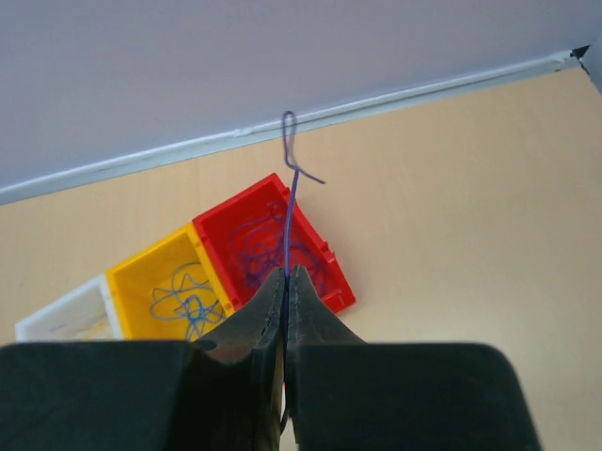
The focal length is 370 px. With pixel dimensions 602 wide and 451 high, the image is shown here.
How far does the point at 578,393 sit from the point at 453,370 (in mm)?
467

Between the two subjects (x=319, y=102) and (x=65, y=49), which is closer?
(x=65, y=49)

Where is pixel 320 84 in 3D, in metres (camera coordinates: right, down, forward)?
(0.026, -0.214, 0.551)

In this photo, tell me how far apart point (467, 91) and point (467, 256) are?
0.272 metres

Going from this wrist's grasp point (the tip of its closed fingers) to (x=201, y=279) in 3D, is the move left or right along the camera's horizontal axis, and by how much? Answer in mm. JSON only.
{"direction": "left", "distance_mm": 129}

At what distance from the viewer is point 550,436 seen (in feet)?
1.205

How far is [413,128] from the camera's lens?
0.549m

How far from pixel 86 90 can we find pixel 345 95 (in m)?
0.370

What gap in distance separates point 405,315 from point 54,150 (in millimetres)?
584

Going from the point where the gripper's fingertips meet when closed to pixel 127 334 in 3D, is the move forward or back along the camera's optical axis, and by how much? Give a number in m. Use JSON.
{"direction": "forward", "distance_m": 0.253}

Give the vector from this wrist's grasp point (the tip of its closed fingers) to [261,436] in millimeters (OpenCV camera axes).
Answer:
(-3, 20, -81)

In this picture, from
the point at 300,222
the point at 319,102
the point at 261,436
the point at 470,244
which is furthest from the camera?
the point at 319,102

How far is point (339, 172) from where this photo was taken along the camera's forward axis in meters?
0.538

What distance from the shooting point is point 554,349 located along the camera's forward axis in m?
0.398

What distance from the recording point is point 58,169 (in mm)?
624

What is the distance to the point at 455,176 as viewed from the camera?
50.5cm

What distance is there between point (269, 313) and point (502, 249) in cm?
43.9

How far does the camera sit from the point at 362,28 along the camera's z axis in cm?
47.9

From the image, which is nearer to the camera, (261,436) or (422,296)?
(261,436)

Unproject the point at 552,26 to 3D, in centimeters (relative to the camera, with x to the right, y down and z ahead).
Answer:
(35.5, -28.7, 52.2)

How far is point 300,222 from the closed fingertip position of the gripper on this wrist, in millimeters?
279

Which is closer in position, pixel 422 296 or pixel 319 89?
pixel 422 296

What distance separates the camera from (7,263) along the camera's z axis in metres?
0.568

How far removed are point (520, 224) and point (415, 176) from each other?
0.476 ft

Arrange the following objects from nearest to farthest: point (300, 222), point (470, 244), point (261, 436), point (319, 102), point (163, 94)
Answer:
point (261, 436)
point (300, 222)
point (470, 244)
point (163, 94)
point (319, 102)

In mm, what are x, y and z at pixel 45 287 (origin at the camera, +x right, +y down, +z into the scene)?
(-377, 87, 539)

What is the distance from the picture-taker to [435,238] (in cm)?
47.3
